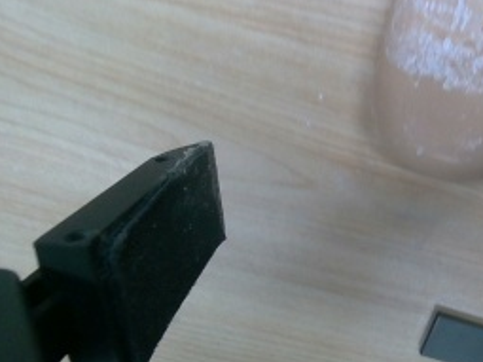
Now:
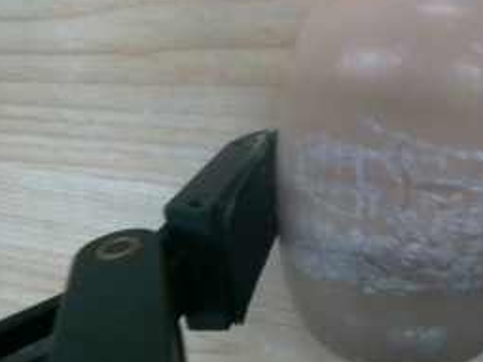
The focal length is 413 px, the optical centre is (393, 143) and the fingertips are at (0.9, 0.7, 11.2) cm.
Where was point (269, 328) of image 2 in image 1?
[346, 170]
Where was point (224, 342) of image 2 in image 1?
[308, 178]
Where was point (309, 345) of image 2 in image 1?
[373, 187]
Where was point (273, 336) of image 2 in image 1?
[347, 177]
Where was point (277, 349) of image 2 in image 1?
[347, 189]
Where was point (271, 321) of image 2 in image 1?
[349, 163]
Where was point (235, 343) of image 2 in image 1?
[317, 180]
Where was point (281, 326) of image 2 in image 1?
[355, 169]
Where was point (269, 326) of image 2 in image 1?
[346, 168]
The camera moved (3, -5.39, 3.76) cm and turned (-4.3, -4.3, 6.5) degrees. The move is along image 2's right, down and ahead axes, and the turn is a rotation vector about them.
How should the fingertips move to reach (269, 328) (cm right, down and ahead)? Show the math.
Match in image 1: (346, 170)
Lens distortion: small
Corrected for the turn = (346, 170) rotated by (4.3, 4.3, -6.5) degrees = (379, 142)
Shift in y = 142 - 328 = -186 px
Pixels from centre = 142 - 143 = -1 px
Depth = (focal length × move down - pixels from centre × move ahead) / shift = (413 × (-5.39) - (-1) × 3.76) / (-186) = (-2226.07 - (-3.76)) / (-186) = -2222.31 / (-186) = 11.9 cm
Right of the camera = (x - centre x) × depth / focal length = (269 - 393) × 11.9 / 413 = -3.6 cm
Down from the camera = (y - centre y) × depth / focal length = (328 - 143) × 11.9 / 413 = 5.3 cm
From the fingertips = (right, down, depth) - fingertips = (-3.6, 5.3, 11.9) - (0.9, 0.7, 11.2) = (-4.5, 4.6, 0.7) cm
Would the fingertips close on that exact spot? no
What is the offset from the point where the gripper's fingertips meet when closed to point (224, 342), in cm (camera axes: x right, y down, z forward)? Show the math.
Match in image 1: (308, 178)
Lens distortion: small
Corrected for the turn = (308, 178) rotated by (4.3, 4.3, -6.5) degrees = (343, 154)
Shift in y = 154 - 342 = -188 px
Pixels from centre = 154 - 143 = 11 px
Depth = (focal length × move down - pixels from centre × move ahead) / shift = (413 × (-5.39) - 11 × 3.76) / (-188) = (-2226.07 - 41.36) / (-188) = -2267.43 / (-188) = 12.1 cm
Right of the camera = (x - centre x) × depth / focal length = (224 - 393) × 12.1 / 413 = -5.0 cm
Down from the camera = (y - centre y) × depth / focal length = (342 - 143) × 12.1 / 413 = 5.8 cm
From the fingertips = (right, down, depth) - fingertips = (-5.0, 5.8, 12.1) - (0.9, 0.7, 11.2) = (-5.9, 5.1, 0.9) cm
Would the fingertips close on that exact spot? no
